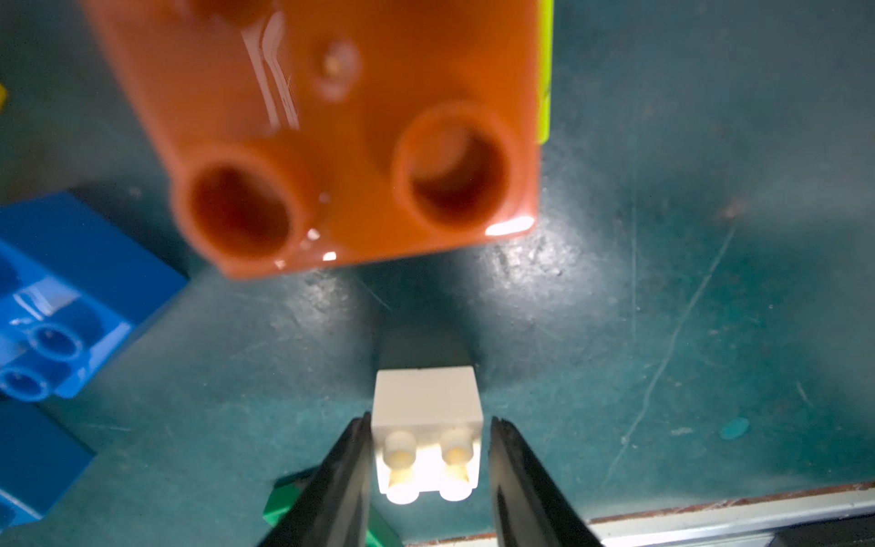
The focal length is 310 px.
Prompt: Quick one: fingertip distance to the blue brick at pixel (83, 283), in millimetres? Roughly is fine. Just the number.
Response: 92

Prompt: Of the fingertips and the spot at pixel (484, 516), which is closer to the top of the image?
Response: the fingertips

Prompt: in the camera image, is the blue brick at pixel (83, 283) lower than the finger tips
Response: no

